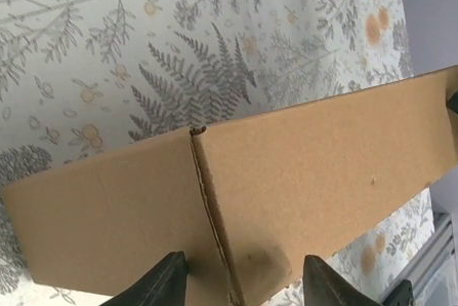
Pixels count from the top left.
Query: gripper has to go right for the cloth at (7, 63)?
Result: no
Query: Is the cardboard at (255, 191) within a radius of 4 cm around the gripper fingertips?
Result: yes
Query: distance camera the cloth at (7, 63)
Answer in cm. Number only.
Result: 25.7
